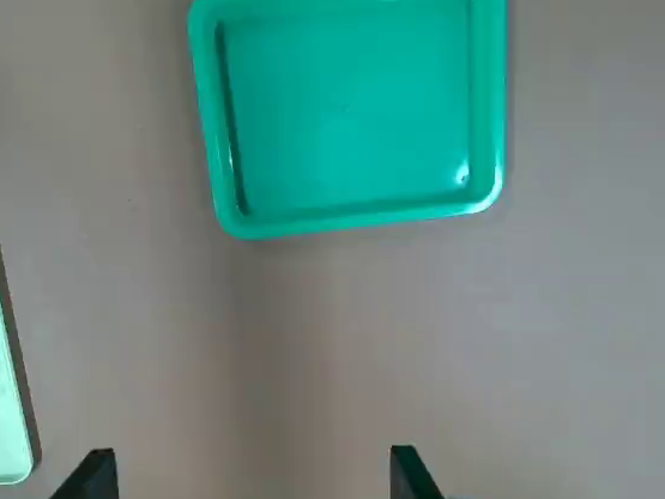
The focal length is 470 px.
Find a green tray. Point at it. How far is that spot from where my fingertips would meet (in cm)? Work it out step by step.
Where the fingertips would meet: at (257, 449), depth ≈ 15.6 cm
Green tray: at (351, 110), depth ≈ 53.3 cm
Ahead = object depth - fingertip depth = 53.3 - 15.6 = 37.7 cm
Right of the fingertips ≈ 8.7 cm
Down from the fingertips ≈ -25.6 cm
Distance = √(ahead² + right² + down²) = √(37.7² + 8.7² + (-25.6)²) = 46.4 cm
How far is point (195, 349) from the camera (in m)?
0.60
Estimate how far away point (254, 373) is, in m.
0.61
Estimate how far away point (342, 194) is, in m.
0.56
